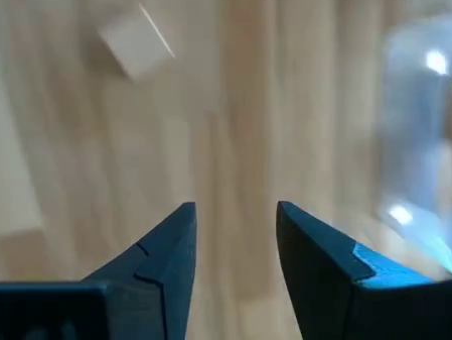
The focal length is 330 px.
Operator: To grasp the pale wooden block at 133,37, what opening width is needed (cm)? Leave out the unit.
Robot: 3.1
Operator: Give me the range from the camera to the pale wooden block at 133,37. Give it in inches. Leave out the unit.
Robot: 7.9
